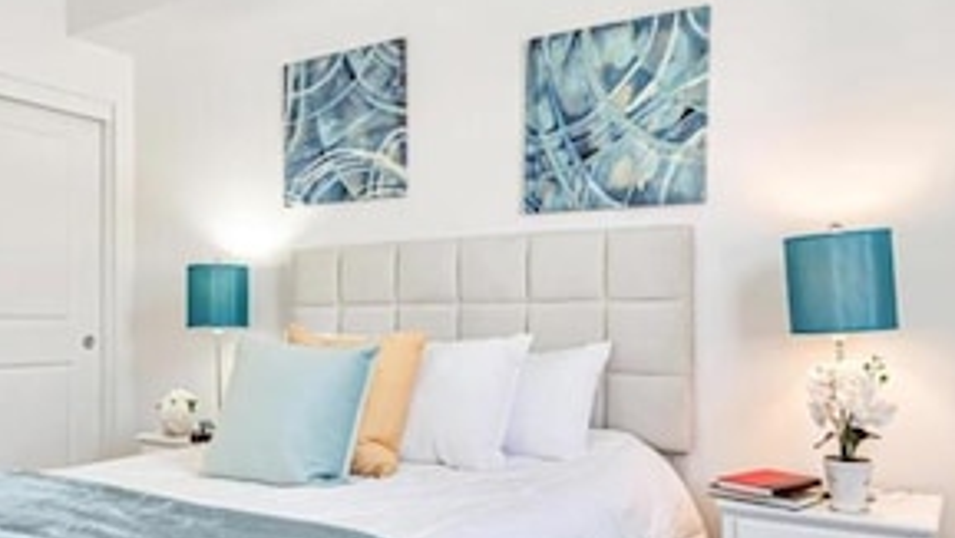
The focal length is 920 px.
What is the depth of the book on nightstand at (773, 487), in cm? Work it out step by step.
Opposite edges: (710, 483), (823, 492)
Actual size ≈ 31.0 cm
Size in the image = √((823 − 710)² + (492 − 483)²) = 113 px
Depth = focal length × actual size / size in the image = 920 × 31.0 / 113 = 252.4 cm
